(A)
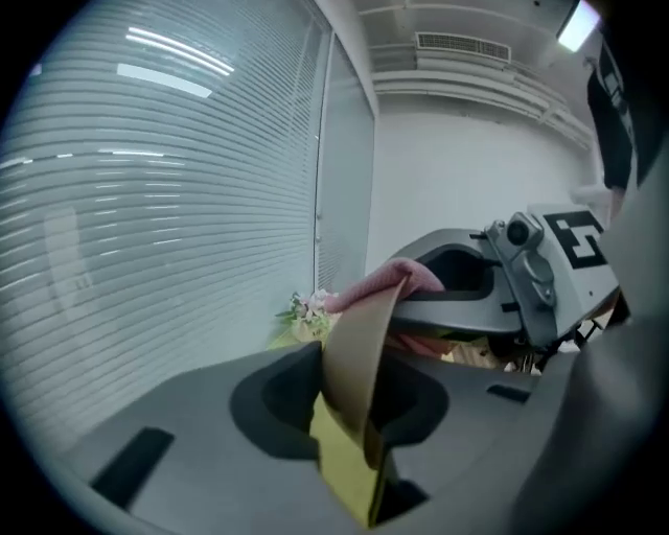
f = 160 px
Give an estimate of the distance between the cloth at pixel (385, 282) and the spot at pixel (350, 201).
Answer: 98.2 centimeters.
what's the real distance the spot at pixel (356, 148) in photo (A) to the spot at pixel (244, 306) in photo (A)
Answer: 112.6 centimeters.
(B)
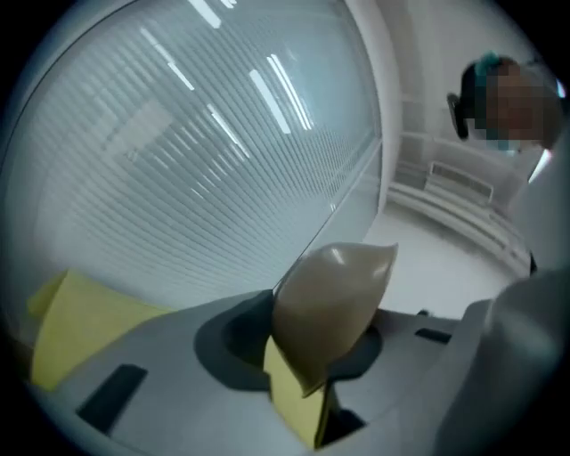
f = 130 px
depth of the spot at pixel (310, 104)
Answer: 36.8 centimeters.
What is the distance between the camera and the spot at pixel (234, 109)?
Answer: 25.0 centimeters.
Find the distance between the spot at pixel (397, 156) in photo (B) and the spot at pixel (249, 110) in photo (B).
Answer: 207.3 centimeters.
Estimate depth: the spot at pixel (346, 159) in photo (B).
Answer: 64.3 centimeters.
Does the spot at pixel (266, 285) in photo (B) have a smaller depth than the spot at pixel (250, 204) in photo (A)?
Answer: No.
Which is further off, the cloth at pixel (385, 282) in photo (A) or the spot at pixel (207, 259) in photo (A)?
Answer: The spot at pixel (207, 259) in photo (A).
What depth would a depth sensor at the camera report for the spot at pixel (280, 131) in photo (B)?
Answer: 35.4 centimeters.
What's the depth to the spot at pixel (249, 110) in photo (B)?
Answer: 27.2 centimeters.
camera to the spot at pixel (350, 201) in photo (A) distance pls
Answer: 96.4 centimeters.
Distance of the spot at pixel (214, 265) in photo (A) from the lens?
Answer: 30.5 centimeters.
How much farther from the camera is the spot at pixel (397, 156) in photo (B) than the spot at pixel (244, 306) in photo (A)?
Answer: 100.6 centimeters.
